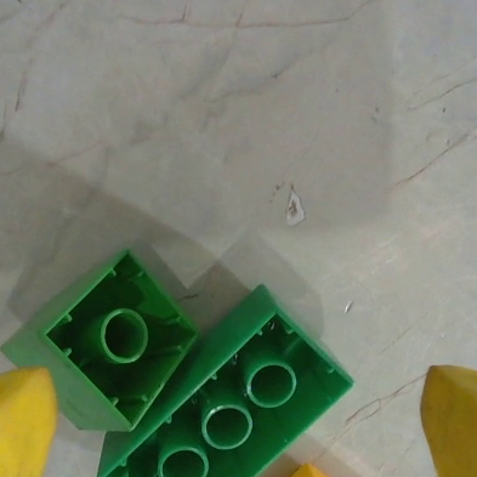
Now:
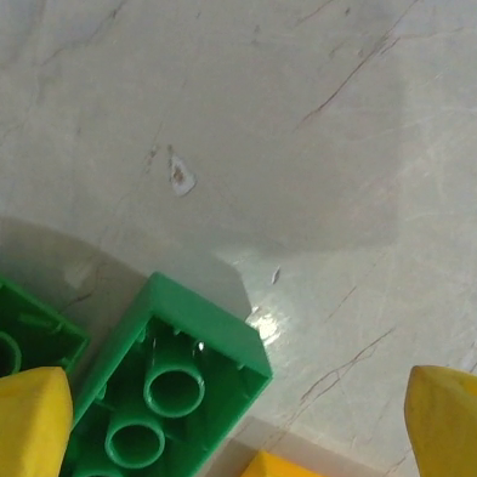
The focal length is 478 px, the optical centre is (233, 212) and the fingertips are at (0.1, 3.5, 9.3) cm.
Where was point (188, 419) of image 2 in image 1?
[269, 414]
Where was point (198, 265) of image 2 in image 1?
[290, 286]
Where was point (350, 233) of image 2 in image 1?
[412, 282]
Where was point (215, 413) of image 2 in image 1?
[291, 412]
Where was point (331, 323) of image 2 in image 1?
[384, 356]
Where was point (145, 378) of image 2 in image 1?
[244, 370]
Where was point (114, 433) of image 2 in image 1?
[213, 413]
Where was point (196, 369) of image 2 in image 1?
[291, 368]
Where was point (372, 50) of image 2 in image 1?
[456, 141]
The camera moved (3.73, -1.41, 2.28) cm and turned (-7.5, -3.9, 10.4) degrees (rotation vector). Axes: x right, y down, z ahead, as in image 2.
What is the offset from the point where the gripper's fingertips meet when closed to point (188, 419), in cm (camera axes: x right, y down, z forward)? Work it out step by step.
In image 1: (269, 414)
Lens distortion: small
Corrected for the turn = (269, 414) rotated by (7.5, 3.9, -10.4) degrees = (329, 333)
Shift in x = 329 - 188 = 141 px
Pixels from centre = 329 - 233 = 96 px
Depth = (focal length · move right - pixels from centre · move ahead) / shift = (478 · 3.73 - 96 · 2.28) / 141 = (1782.94 - 218.88) / 141 = 1564.06 / 141 = 11.1 cm
Right of the camera = (x - centre x) · depth / focal length = (188 - 233) · 11.1 / 478 = -1.0 cm
Down from the camera = (y - centre y) · depth / focal length = (419 - 212) · 11.1 / 478 = 4.8 cm
From the fingertips = (right, down, depth) - fingertips = (-1.0, 4.8, 11.1) - (0.1, 3.5, 9.3) = (-1.1, 1.3, 1.8) cm
If I closed now, would that point be between the fingertips? no
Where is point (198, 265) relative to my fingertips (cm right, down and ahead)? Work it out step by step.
In image 1: (290, 286)
Lens distortion: small
Corrected for the turn = (290, 286) rotated by (7.5, 3.9, -10.4) degrees = (329, 209)
Shift in x = 329 - 198 = 131 px
Pixels from centre = 329 - 233 = 96 px
Depth = (focal length · move right - pixels from centre · move ahead) / shift = (478 · 3.73 - 96 · 2.28) / 131 = (1782.94 - 218.88) / 131 = 1564.06 / 131 = 11.9 cm
Right of the camera = (x - centre x) · depth / focal length = (198 - 233) · 11.9 / 478 = -0.9 cm
Down from the camera = (y - centre y) · depth / focal length = (265 - 212) · 11.9 / 478 = 1.3 cm
From the fingertips = (right, down, depth) - fingertips = (-0.9, 1.3, 11.9) - (0.1, 3.5, 9.3) = (-1.0, -2.2, 2.6) cm
If I closed now, would that point be between the fingertips? no
